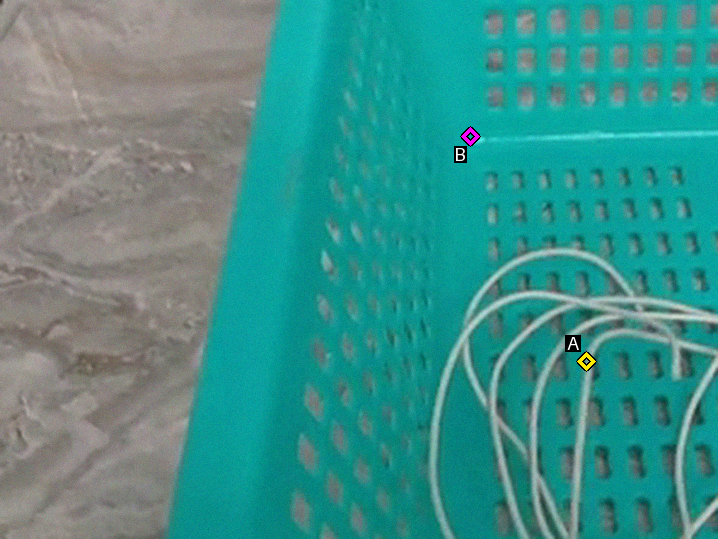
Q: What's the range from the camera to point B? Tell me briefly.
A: 31.9 centimetres from the camera.
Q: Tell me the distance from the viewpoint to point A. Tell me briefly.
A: 26.0 centimetres.
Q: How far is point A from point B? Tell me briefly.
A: approx 9.5 centimetres
